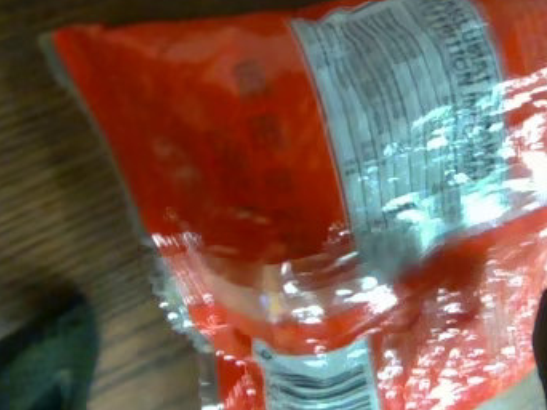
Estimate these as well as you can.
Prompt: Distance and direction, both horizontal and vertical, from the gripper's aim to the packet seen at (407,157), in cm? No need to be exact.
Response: right 1 / up 3

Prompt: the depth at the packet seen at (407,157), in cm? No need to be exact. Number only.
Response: 8

